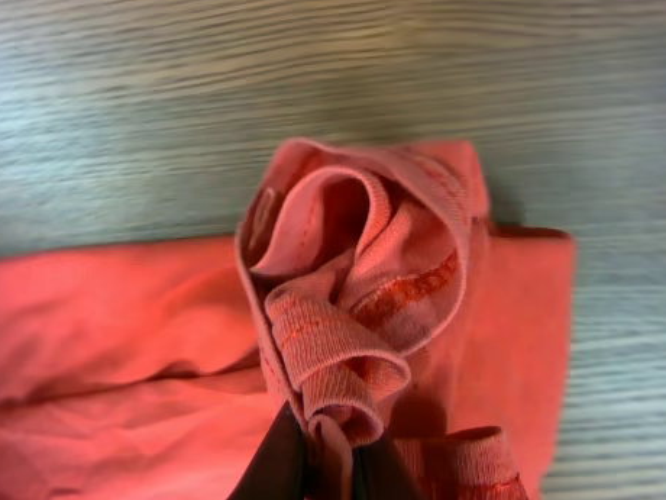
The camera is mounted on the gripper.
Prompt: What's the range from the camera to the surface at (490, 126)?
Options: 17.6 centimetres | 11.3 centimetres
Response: 17.6 centimetres

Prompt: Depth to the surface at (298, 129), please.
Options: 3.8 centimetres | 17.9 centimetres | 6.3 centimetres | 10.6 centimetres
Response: 17.9 centimetres

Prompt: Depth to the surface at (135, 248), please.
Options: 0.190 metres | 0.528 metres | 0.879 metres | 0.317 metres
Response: 0.190 metres

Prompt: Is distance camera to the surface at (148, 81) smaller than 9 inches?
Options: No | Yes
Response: Yes

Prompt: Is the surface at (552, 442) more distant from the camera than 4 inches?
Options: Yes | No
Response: Yes

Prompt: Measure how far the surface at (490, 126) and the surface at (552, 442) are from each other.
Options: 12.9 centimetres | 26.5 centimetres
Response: 12.9 centimetres

